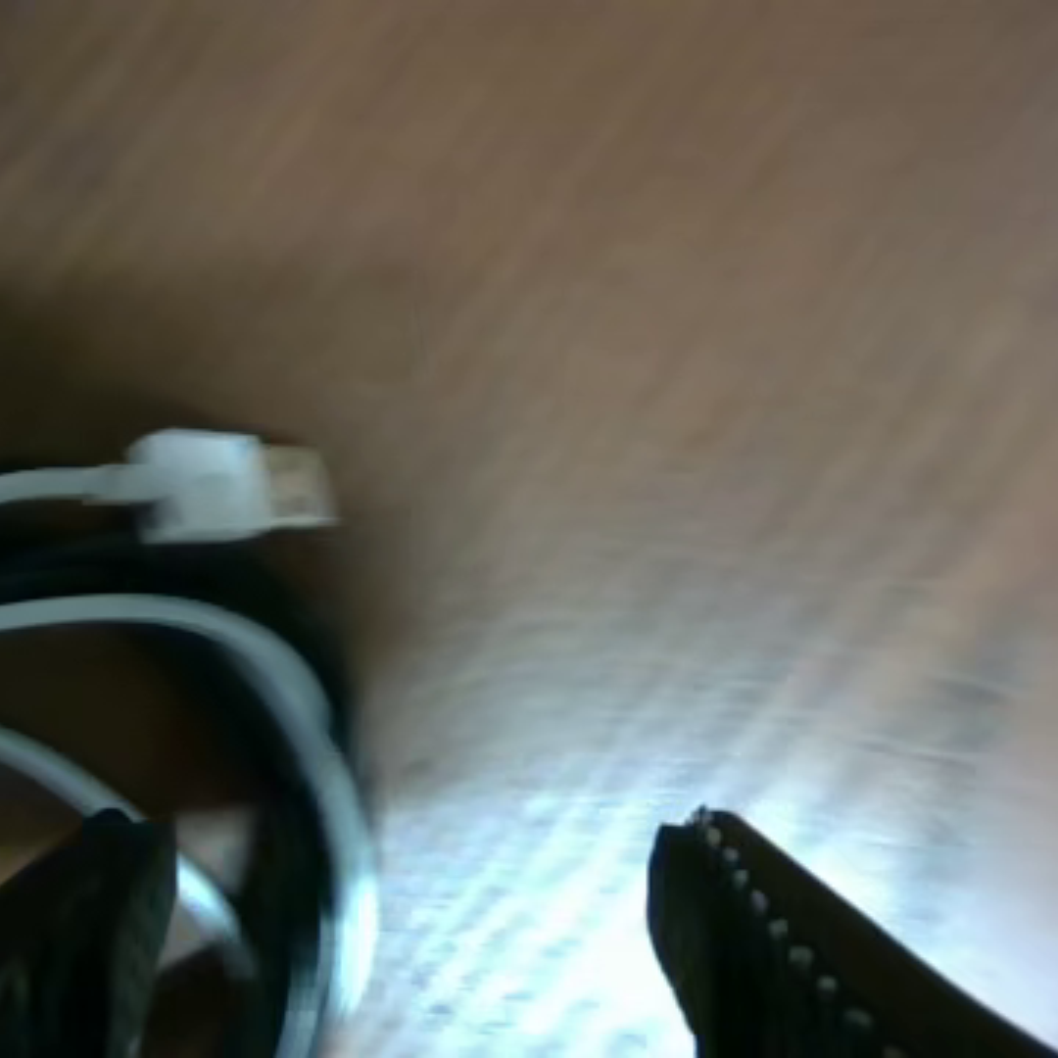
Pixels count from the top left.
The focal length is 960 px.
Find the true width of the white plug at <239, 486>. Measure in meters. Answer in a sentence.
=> A gripper closing on the white plug at <239, 486> needs an opening of about 0.014 m.
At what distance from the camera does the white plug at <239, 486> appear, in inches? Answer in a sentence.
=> Looking through the camera, the white plug at <239, 486> is about 5.2 in away.
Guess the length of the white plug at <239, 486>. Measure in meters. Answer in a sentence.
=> In real life, the white plug at <239, 486> is about 0.025 m long.
